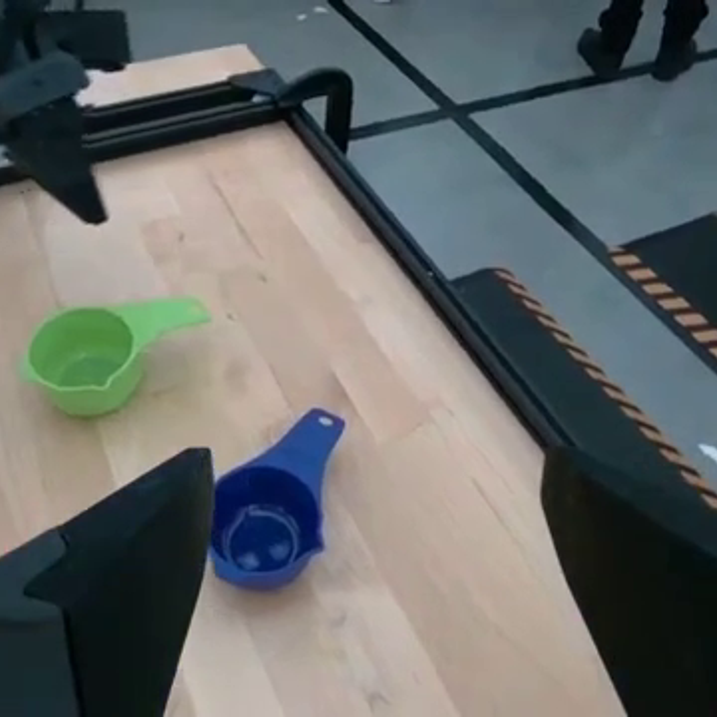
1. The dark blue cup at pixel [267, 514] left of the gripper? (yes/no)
yes
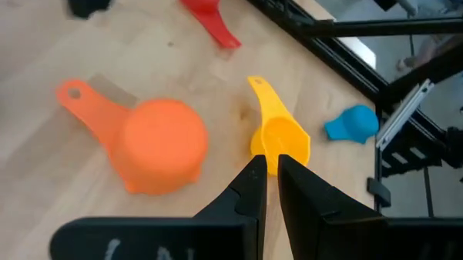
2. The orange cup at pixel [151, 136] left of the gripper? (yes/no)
yes
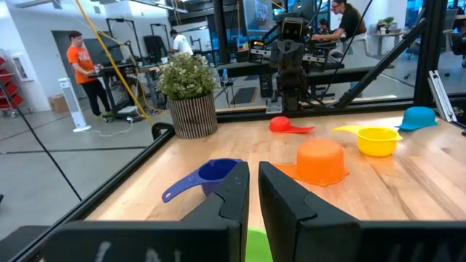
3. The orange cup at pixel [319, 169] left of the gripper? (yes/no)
no
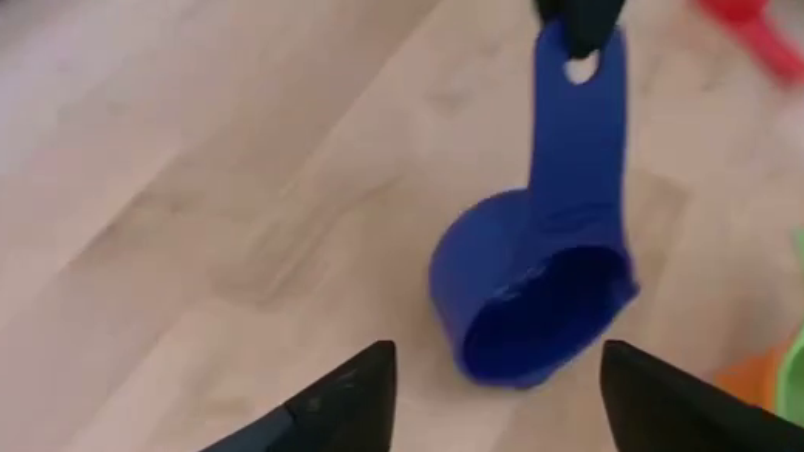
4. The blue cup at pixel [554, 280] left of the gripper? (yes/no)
no
